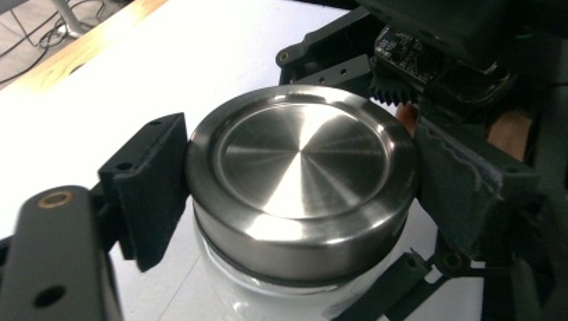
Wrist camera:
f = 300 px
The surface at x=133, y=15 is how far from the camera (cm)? 50.2 cm
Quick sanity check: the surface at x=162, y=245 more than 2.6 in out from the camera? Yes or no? yes
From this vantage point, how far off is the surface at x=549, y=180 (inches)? 3.2 in
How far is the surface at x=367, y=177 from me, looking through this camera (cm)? 8.1 cm
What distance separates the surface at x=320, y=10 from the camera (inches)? 17.9 in
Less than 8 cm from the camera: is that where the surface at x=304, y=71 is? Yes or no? no
